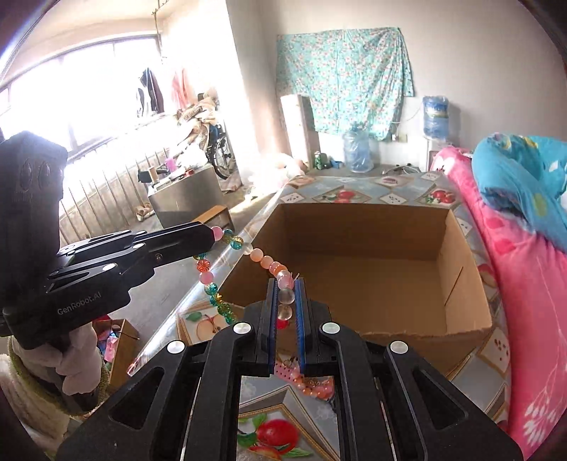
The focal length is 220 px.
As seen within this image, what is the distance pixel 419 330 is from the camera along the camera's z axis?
0.221m

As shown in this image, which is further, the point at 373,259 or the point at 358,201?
the point at 358,201

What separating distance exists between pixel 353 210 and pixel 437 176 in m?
0.453

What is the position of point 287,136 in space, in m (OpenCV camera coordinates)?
(-0.022, -0.982, 2.042)

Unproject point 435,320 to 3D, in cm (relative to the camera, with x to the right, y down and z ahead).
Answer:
(19.1, 11.4, 22.2)

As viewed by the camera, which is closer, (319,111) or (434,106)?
(434,106)

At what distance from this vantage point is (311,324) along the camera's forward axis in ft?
0.277

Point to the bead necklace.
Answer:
(264, 261)

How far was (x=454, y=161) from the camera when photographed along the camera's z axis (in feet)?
1.802

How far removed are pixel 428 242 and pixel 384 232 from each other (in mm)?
76

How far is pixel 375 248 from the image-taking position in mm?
329

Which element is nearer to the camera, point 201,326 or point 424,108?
point 201,326

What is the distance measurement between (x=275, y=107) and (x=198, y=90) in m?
0.930

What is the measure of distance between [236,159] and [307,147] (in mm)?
696

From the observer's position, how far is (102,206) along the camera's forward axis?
160.3cm

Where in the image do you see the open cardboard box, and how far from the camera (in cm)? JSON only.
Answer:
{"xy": [376, 262], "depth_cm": 33.3}

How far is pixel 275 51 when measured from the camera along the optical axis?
1633mm

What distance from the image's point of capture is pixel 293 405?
18.4cm

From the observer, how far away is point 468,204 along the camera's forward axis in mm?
408
